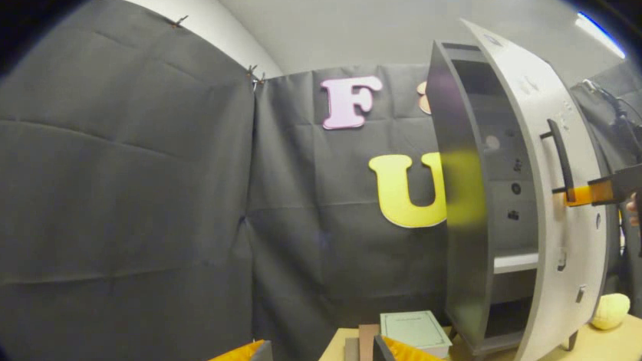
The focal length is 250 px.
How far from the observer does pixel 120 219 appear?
483mm

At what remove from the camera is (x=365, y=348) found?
519mm

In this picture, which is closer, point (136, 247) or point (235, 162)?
point (136, 247)

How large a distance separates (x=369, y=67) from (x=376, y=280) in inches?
46.44

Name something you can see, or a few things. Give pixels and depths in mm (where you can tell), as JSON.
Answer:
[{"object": "grey cabinet", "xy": [463, 201], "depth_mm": 567}, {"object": "black handle", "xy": [561, 150]}, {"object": "shelf", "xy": [515, 261], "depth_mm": 411}]

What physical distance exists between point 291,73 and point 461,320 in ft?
10.312

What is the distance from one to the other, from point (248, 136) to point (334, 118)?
1.343ft

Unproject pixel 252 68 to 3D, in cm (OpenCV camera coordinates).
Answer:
(-40.0, -78.2, 129.9)

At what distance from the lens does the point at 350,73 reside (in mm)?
1179

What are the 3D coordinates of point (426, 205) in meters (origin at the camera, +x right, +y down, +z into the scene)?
(0.407, 0.100, 0.882)

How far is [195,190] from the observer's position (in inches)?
30.29

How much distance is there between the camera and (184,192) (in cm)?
72.0

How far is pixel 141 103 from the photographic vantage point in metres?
0.597

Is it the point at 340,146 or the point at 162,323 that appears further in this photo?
the point at 340,146

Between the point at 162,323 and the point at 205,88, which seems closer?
the point at 162,323

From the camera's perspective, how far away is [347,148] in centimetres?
103.5

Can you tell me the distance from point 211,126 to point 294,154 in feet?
1.268

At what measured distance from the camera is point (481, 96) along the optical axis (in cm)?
77.8
